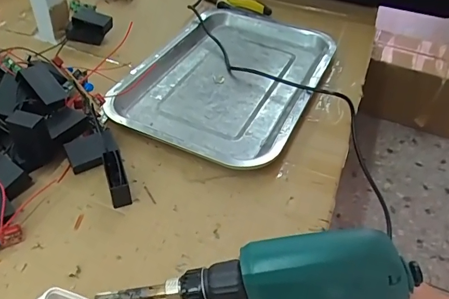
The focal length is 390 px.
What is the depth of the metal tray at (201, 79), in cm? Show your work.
Edges: (111, 88), (280, 153)
Actual size ≈ 23.0 cm
Apparent size = √((280 - 111)² + (153 - 88)²) = 181 px
Depth = focal length × actual size / apparent size = 390 × 23.0 / 181 = 49.6 cm
